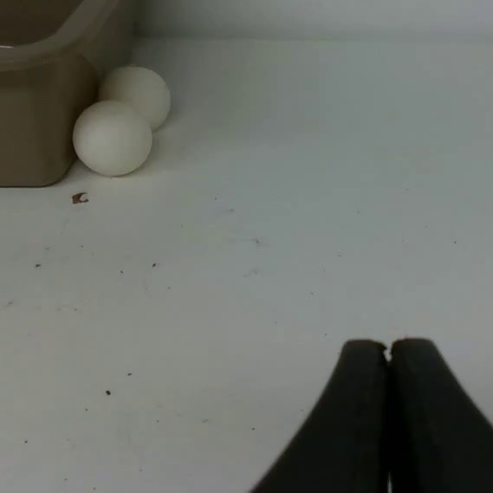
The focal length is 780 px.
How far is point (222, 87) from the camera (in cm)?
51.9
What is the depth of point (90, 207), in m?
0.41
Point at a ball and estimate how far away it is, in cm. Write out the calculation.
Location: (113, 139)
Edge pixels: (81, 113), (141, 164)
Apparent size = √((141 - 81)² + (164 - 113)²) = 79 px
Real size ≈ 4.0 cm
Distance from the camera = focal length × real size / apparent size = 780 × 4.0 / 79 = 39.5 cm
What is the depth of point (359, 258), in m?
0.38
